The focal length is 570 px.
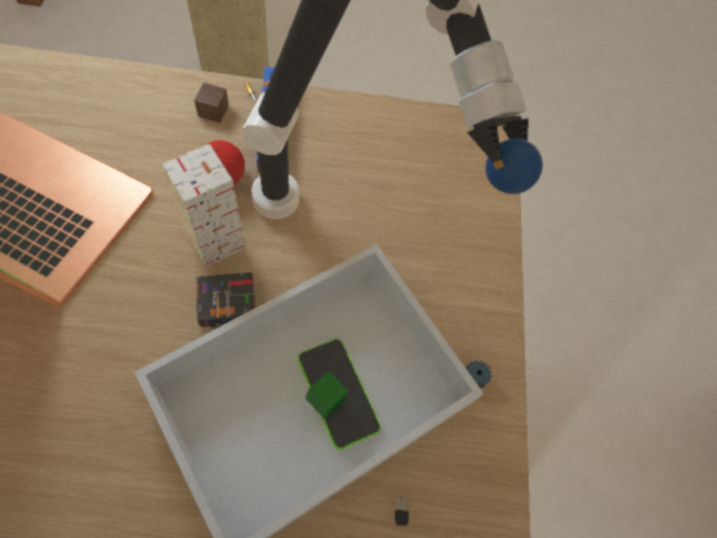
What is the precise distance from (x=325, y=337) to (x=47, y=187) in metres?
0.517

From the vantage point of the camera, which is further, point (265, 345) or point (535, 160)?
point (265, 345)

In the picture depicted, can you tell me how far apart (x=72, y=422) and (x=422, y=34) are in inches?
85.01

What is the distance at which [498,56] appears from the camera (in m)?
0.657

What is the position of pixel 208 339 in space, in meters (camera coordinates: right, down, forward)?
(-0.202, 0.096, 0.756)

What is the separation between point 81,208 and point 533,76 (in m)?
2.011

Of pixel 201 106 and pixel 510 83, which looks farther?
pixel 201 106

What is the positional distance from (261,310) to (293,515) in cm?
26.6

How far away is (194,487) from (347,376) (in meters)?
0.255

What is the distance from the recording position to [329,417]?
79.0cm

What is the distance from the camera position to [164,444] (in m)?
0.764

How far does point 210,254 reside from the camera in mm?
856

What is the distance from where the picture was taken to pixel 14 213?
0.877 meters

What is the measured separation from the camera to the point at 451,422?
2.674ft

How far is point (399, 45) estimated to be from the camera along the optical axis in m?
2.381

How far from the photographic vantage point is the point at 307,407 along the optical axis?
31.55 inches

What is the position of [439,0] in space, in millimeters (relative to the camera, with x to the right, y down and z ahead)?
(89, -299, 632)

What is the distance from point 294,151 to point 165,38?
1.632m

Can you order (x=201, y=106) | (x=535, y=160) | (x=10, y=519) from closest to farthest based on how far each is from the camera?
(x=535, y=160), (x=10, y=519), (x=201, y=106)

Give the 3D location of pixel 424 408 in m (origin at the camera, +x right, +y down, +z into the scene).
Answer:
(0.095, 0.200, 0.817)

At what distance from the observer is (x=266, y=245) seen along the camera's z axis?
908mm

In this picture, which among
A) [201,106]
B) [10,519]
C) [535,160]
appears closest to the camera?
[535,160]

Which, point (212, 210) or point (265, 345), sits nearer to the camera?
point (212, 210)
